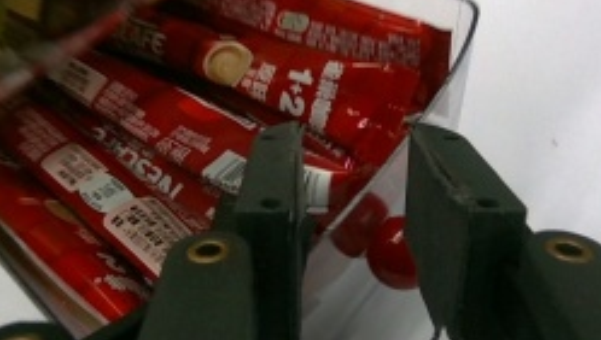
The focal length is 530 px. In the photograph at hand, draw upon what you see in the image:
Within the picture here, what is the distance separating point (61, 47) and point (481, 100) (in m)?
0.161

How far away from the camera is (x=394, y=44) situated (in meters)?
0.129

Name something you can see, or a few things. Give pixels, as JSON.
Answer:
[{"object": "clear plastic drawer", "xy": [442, 68]}]

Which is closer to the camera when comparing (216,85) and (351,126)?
(351,126)

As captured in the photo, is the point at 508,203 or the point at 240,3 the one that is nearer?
the point at 508,203

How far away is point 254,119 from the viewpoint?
0.141 metres

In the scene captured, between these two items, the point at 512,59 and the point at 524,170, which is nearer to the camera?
the point at 524,170

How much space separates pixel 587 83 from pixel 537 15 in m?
0.050

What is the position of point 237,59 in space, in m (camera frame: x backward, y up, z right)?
(-0.147, 0.032, -0.018)

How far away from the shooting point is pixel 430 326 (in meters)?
0.160

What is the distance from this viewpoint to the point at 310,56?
0.455 feet

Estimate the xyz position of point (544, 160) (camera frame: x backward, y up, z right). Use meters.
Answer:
(-0.187, 0.004, 0.088)

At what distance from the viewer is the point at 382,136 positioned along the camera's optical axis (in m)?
0.124

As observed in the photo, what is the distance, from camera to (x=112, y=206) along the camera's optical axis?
108 mm

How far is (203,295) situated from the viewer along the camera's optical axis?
0.209ft

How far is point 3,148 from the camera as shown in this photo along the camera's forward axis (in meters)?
0.142

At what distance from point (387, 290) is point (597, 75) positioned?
124 millimetres

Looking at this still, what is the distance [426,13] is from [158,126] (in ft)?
0.252
